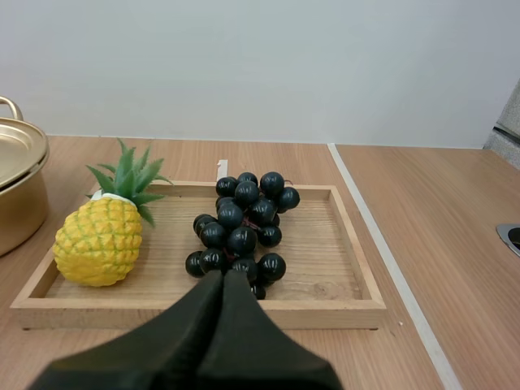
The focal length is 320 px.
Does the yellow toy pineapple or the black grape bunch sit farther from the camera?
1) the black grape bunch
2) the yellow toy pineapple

1) the black grape bunch

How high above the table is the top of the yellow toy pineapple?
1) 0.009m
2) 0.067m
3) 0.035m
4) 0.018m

2) 0.067m

